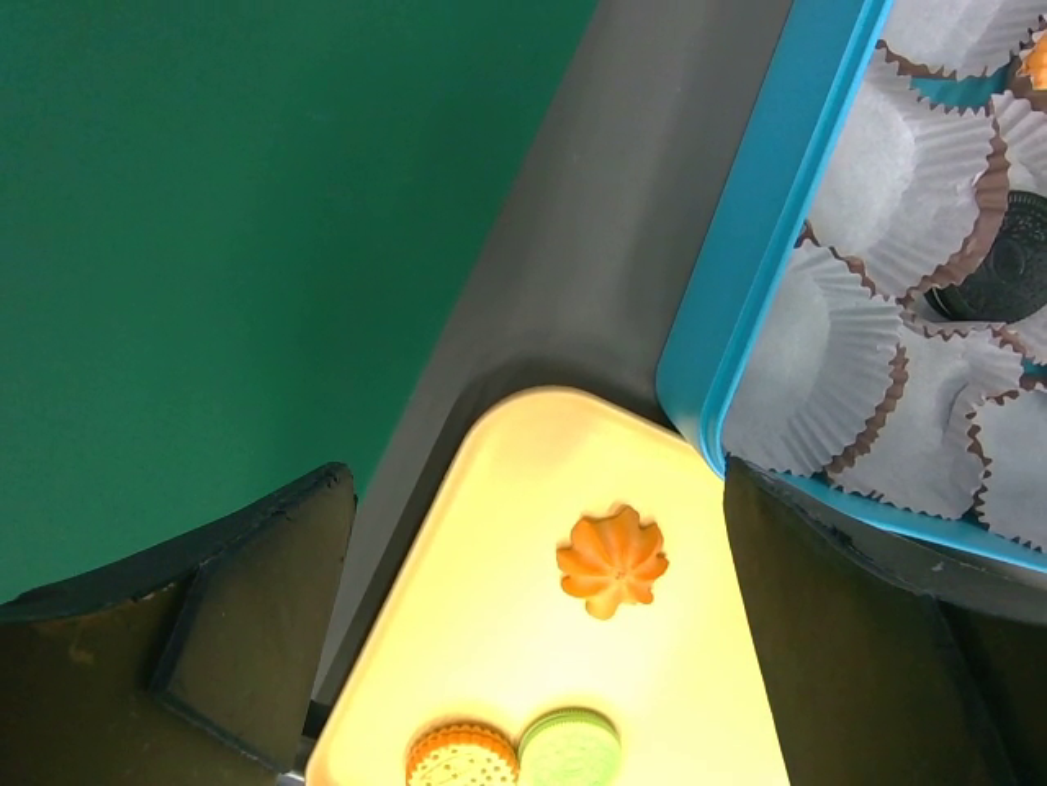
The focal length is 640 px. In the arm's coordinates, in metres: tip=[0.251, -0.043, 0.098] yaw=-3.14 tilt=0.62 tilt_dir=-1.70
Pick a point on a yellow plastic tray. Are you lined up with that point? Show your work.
Yellow plastic tray: pixel (481, 639)
Going straight down, the gripper lands at: (518, 395)
Gap right in the picture ≈ -0.016 m
Gap up in the picture ≈ -0.105 m
Picture right, in the arm's axes = (cos(yaw), sin(yaw)) = (cos(-3.14), sin(-3.14)) = (-1.000, -0.002)
Picture up, in the arm's axes = (-sin(yaw), cos(yaw)) = (0.002, -1.000)
Move = gap right × picture right + gap up × picture up = -0.016 × (-1.000, -0.002) + (-0.105) × (0.002, -1.000) = (0.016, 0.105) m
Target = tip + move = (0.251, -0.043) + (0.016, 0.105) = (0.267, 0.062) m
Length of the move = √(0.016² + 0.105²) = 0.106 m
Lined up (within 0.02 m)? 0.106 ≥ 0.02, so no
